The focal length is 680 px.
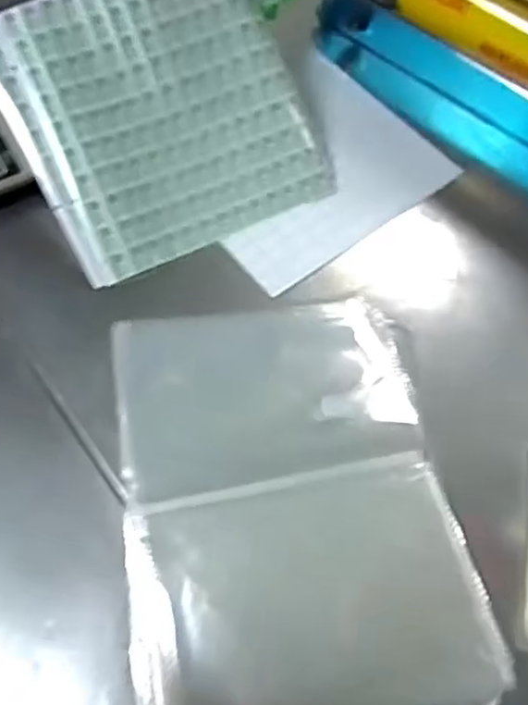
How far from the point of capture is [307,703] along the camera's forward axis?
1.693ft

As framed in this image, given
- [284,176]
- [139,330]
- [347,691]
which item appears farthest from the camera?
[284,176]

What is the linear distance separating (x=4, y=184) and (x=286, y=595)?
19.53 inches

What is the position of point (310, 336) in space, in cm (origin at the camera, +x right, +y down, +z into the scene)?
(4.4, -1.6, 65.5)

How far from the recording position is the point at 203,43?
2.350 ft

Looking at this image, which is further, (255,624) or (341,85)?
(341,85)

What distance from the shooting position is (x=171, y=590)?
0.548m

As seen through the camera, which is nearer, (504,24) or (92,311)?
(92,311)

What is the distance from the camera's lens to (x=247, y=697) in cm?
51.8

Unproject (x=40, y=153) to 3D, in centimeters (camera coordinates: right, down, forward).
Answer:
(-23.2, -20.7, 69.8)

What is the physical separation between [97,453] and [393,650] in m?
0.297

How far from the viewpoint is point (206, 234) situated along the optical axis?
2.377ft

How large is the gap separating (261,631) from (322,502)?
0.109 metres

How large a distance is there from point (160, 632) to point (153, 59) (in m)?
0.553

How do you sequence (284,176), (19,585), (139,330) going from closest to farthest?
(19,585) → (139,330) → (284,176)

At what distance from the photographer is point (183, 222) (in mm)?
719

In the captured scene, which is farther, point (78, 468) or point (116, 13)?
point (116, 13)

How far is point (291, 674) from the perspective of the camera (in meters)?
0.524

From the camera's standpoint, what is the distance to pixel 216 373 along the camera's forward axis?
0.624m

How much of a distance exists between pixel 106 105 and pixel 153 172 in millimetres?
81

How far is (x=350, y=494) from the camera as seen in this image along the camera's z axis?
556 mm

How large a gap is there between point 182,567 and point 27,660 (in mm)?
145

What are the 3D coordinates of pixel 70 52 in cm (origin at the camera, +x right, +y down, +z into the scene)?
(-19.7, -30.6, 68.6)
